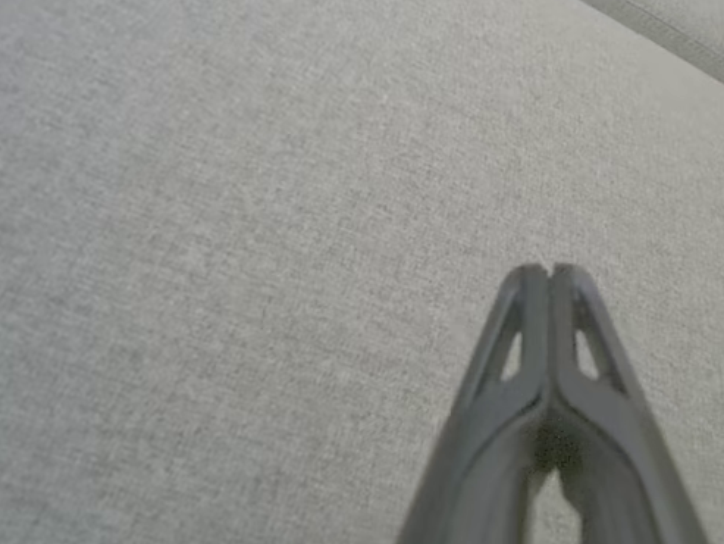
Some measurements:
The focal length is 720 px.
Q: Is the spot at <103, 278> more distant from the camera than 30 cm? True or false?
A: False.
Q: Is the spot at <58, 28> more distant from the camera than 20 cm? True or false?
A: True.
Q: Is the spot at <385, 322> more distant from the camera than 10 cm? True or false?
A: True.
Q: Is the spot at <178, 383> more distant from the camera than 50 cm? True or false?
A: False.
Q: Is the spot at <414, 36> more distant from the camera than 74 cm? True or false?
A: False.
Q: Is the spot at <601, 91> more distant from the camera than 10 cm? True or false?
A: True.
